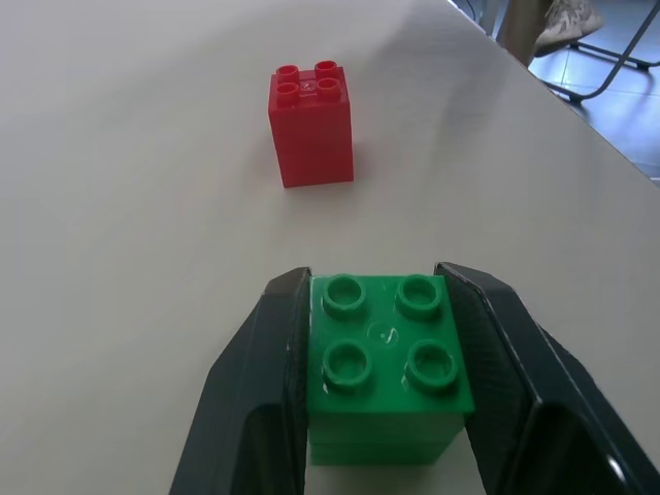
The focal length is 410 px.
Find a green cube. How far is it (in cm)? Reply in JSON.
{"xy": [390, 360], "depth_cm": 7.8}
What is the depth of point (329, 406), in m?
0.072
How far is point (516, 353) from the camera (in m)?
0.063
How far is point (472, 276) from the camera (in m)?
0.083
